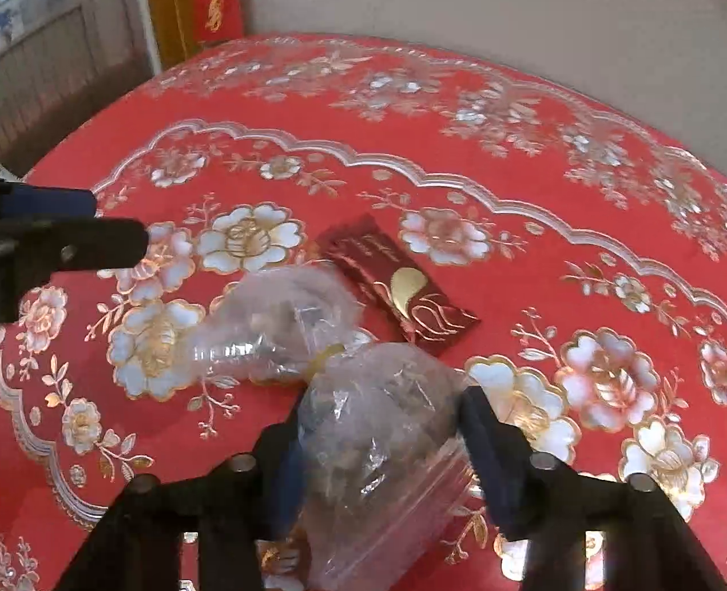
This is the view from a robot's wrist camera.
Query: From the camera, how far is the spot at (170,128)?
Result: 27.6 centimetres.
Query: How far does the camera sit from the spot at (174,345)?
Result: 15.0 centimetres.
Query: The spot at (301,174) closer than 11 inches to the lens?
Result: Yep.
